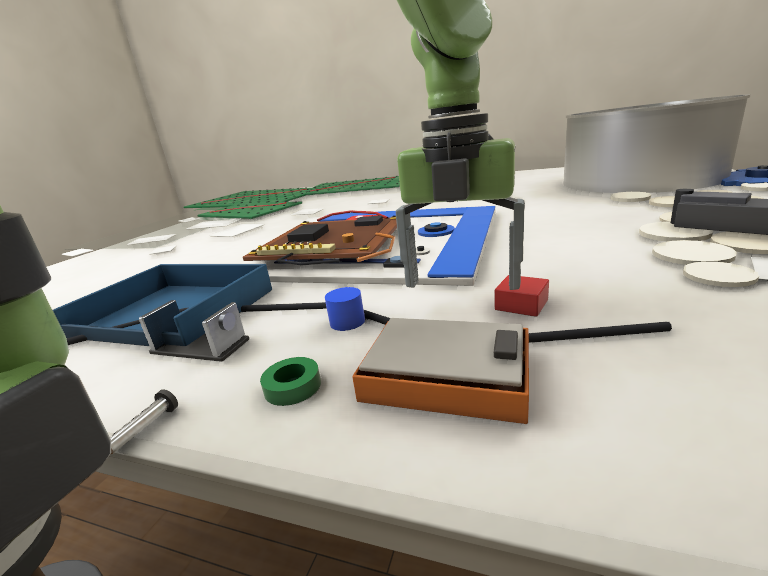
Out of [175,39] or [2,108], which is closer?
[2,108]

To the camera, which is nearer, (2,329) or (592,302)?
(2,329)

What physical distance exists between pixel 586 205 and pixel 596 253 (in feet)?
1.12

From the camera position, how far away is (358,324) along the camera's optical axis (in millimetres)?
463

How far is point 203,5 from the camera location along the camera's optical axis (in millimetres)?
1816

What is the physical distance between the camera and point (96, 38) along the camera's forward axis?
186.5cm

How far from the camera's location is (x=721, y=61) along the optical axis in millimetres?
1326

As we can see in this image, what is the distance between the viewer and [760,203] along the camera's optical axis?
562mm

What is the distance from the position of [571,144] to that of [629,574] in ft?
3.50

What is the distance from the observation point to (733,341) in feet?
1.16

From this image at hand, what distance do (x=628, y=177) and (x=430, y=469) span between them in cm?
94.2

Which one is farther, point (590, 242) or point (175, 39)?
point (175, 39)

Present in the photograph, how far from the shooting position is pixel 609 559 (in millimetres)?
196

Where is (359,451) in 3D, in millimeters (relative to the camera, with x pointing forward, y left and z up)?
(284, 18, -120)

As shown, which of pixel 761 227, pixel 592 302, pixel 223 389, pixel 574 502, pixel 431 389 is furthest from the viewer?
pixel 761 227

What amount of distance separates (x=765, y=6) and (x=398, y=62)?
123.7 centimetres

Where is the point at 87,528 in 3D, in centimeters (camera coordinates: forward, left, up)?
(110.8, 85.2, -69.1)

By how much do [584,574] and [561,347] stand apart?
20.4 cm

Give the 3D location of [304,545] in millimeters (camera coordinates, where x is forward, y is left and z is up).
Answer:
(987, 203, -659)

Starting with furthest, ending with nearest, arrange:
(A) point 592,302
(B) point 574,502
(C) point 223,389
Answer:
(A) point 592,302
(C) point 223,389
(B) point 574,502

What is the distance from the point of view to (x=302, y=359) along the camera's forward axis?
14.98 inches

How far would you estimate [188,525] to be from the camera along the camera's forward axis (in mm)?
1079

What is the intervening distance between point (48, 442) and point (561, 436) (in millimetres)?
286
